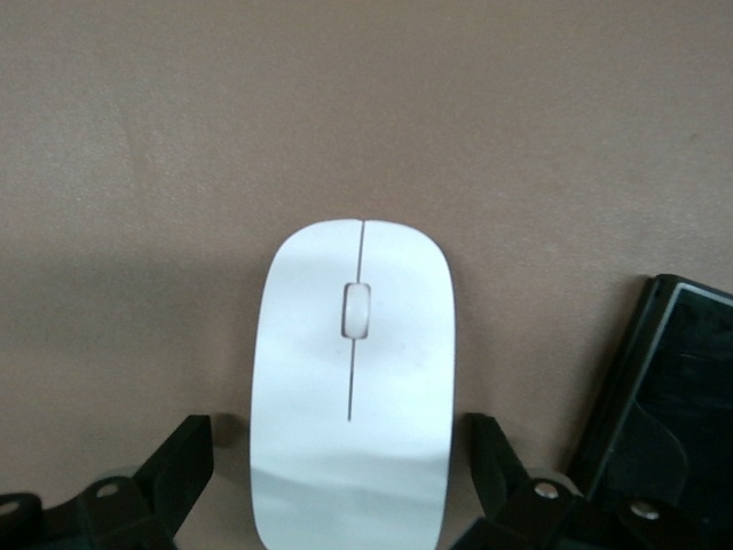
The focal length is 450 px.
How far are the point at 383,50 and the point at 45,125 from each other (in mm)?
116

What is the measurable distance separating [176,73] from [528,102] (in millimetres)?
114

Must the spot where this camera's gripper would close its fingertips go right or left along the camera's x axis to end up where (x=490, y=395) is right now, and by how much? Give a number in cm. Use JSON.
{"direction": "right", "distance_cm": 4.9}

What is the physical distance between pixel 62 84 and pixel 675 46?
19.7 centimetres

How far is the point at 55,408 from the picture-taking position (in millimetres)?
151

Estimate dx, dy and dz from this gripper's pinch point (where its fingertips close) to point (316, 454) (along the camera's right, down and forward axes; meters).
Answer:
(-0.004, -0.015, -0.045)

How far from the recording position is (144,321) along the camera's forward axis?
0.148 m

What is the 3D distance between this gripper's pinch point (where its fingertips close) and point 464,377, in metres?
0.056

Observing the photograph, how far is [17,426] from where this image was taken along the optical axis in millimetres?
152

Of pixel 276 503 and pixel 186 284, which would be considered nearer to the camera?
pixel 276 503

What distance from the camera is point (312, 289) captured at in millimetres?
123

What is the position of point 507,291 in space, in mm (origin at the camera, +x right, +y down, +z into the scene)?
(43, 4, 139)

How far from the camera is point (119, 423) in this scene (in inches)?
5.89

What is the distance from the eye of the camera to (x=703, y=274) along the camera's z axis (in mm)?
135

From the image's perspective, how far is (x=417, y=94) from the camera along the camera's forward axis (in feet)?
0.460

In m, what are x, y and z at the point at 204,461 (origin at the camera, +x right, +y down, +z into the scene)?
(-0.054, 0.059, 0.143)

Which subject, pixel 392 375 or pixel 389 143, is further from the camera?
pixel 389 143

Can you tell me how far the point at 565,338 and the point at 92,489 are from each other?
0.137 meters

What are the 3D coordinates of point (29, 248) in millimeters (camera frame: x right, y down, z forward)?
(-117, -11, 150)

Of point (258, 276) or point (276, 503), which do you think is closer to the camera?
point (276, 503)

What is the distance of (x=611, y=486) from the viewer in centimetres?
12.6

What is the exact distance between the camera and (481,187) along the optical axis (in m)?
0.140
